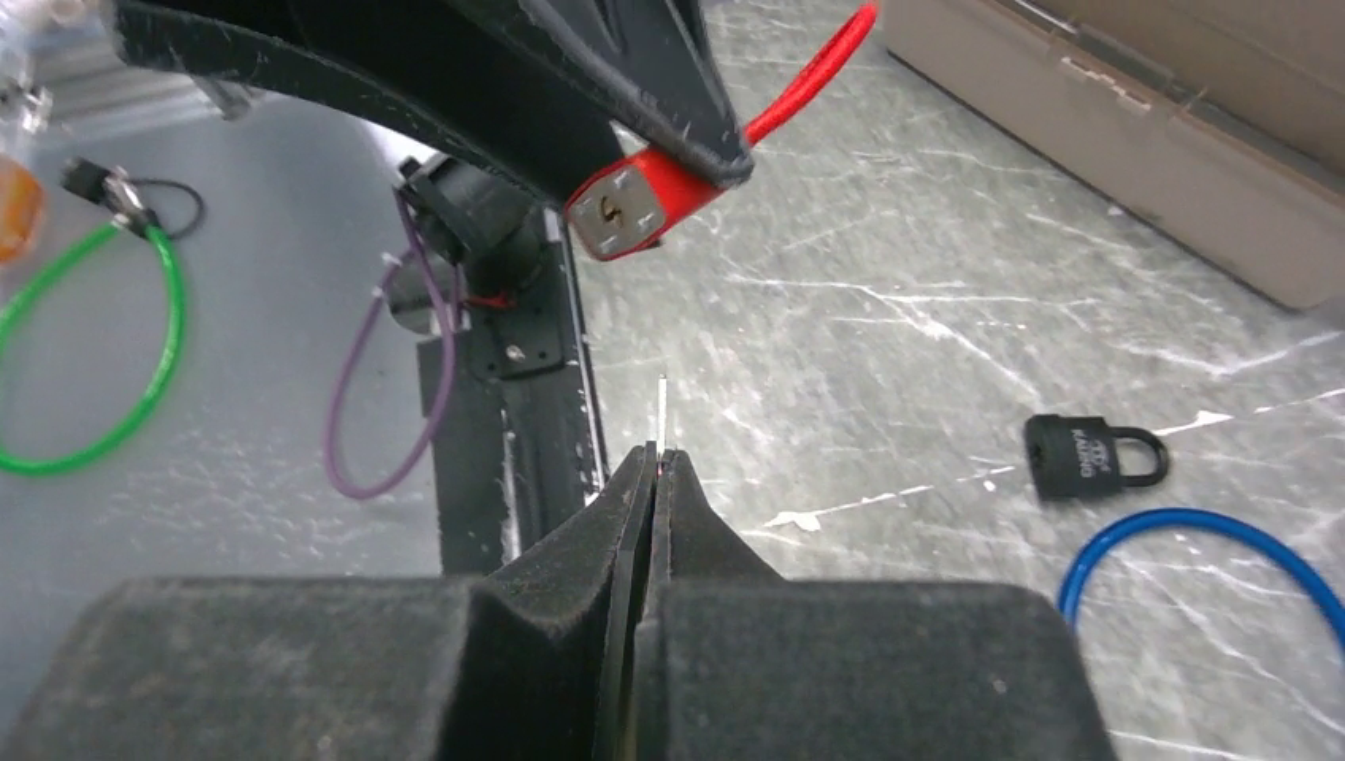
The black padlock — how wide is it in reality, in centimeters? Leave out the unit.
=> 5.3
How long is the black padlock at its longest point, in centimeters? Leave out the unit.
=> 9.1
